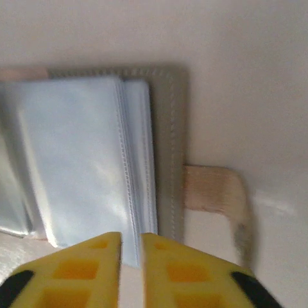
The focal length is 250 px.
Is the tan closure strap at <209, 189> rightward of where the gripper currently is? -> Yes
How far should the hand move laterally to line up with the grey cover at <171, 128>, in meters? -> Right: 0.016 m
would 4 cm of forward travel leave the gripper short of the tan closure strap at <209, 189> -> No
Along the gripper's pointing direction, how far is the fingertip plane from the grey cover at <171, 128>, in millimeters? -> 26 mm
